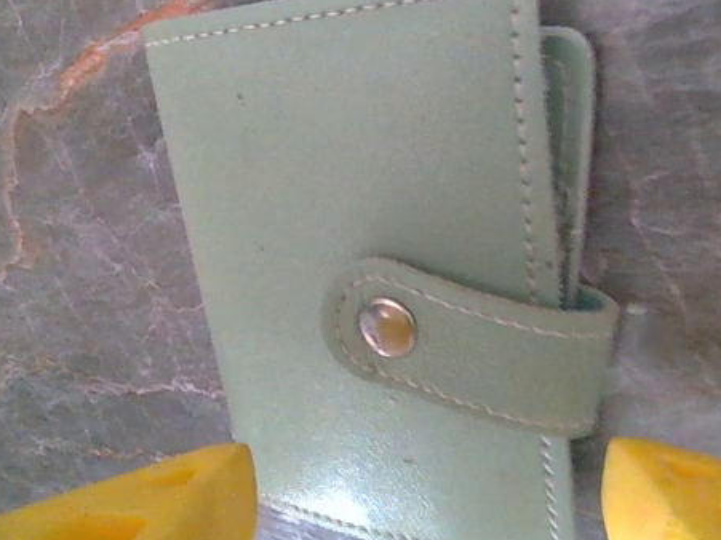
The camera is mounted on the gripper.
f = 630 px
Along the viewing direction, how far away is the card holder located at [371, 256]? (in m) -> approximately 0.105 m
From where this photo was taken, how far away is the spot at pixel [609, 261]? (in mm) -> approximately 101 mm
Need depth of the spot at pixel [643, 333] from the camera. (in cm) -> approximately 10.3 cm
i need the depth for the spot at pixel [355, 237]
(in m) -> approximately 0.105 m
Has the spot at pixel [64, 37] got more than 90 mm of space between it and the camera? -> yes
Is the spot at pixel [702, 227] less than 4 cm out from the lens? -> no
